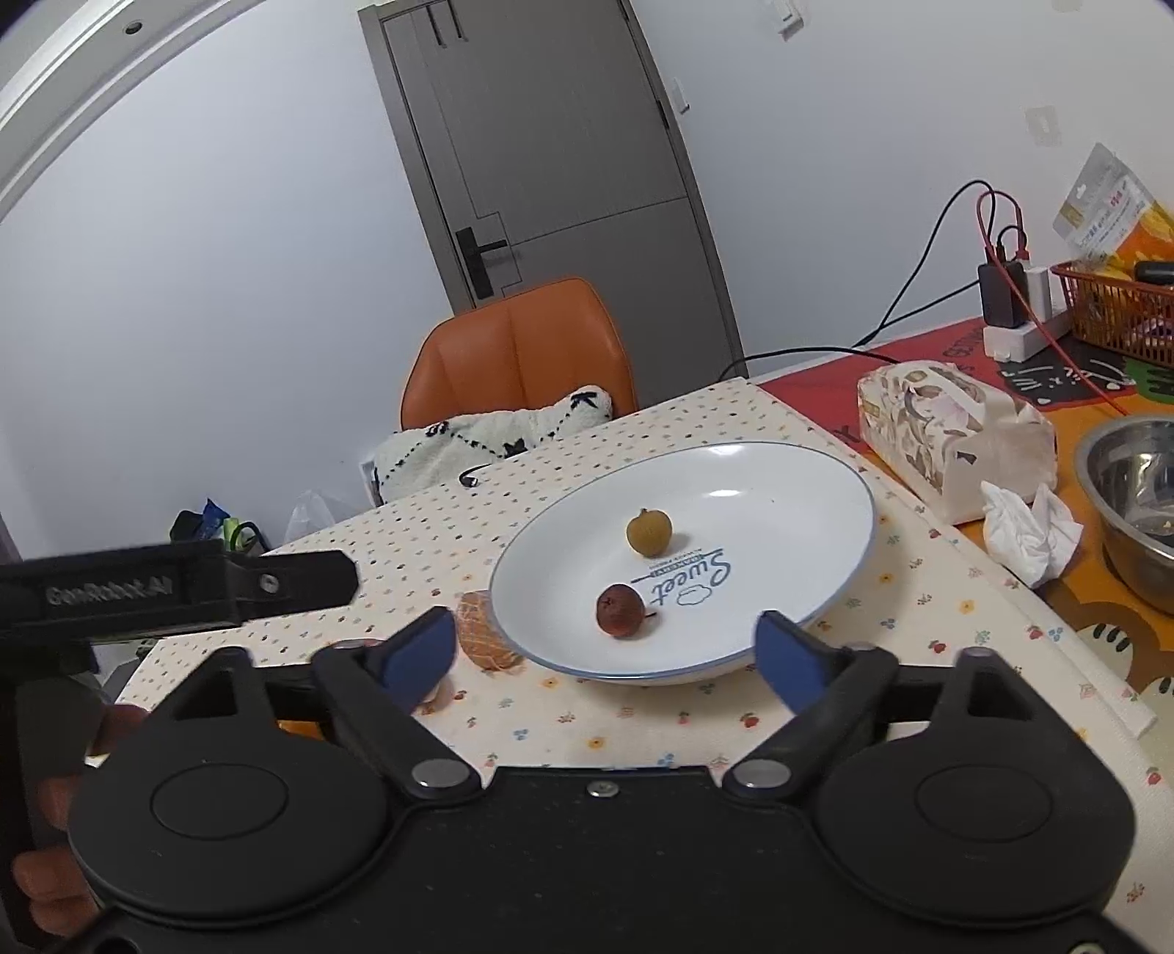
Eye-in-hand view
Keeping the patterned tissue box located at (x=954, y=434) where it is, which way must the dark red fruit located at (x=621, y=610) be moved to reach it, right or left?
right
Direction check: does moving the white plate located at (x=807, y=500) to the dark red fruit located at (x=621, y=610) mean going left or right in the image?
left
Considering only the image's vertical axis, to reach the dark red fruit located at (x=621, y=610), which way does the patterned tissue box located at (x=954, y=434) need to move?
down
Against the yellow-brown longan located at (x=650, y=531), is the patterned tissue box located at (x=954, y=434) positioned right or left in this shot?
right
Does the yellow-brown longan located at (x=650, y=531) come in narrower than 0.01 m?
no
